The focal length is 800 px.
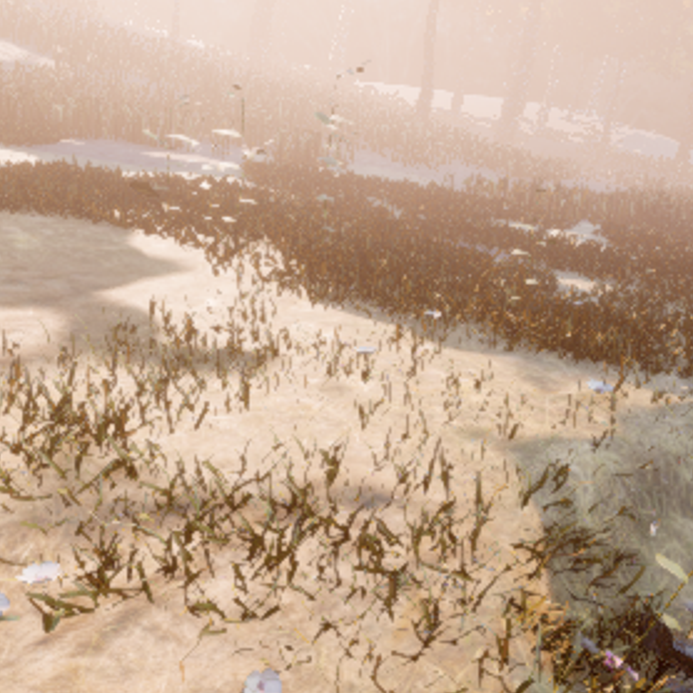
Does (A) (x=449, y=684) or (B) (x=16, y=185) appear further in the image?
(B) (x=16, y=185)

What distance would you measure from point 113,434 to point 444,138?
1663 inches

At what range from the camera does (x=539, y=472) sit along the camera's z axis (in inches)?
243

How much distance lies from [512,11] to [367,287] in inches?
2824

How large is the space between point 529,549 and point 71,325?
20.2 feet

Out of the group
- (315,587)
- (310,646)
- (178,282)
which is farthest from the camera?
(178,282)

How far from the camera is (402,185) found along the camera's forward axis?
23.6 m

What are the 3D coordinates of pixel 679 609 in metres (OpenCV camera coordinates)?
(2.81, 2.23, 6.21)

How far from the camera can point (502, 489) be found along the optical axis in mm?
5620

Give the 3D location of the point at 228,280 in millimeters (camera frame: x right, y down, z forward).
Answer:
(-1519, -815, 11306)

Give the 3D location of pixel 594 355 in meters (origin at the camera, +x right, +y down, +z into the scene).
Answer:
(3.04, 0.13, 9.42)

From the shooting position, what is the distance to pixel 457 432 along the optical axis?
22.5ft

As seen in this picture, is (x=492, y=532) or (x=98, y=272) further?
(x=98, y=272)

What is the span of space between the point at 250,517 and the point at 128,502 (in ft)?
2.83

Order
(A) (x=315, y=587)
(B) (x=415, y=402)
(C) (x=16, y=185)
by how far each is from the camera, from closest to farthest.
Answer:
(A) (x=315, y=587) < (B) (x=415, y=402) < (C) (x=16, y=185)

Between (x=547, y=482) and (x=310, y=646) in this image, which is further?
(x=547, y=482)

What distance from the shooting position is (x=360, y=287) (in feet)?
37.2

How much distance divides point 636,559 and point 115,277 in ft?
25.1

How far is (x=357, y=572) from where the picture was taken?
509 cm

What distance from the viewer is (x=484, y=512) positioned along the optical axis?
222 inches

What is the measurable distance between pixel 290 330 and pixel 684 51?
80.9 meters

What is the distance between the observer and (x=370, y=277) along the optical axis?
1114 centimetres

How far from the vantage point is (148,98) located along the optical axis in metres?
35.5
